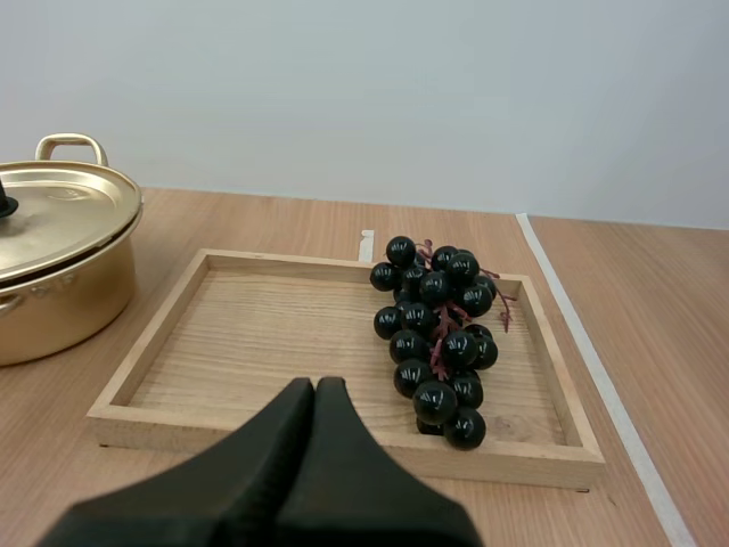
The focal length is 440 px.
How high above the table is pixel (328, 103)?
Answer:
102 mm.
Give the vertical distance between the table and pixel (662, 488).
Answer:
0 mm.
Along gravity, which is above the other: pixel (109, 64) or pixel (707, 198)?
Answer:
Pixel (109, 64).
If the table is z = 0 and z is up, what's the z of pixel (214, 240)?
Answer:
0 mm.
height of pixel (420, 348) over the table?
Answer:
45 mm.
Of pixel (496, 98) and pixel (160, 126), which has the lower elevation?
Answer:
Pixel (160, 126).
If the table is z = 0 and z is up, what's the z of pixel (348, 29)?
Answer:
166 mm.
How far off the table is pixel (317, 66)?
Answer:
135 mm.
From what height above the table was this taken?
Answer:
217 mm.
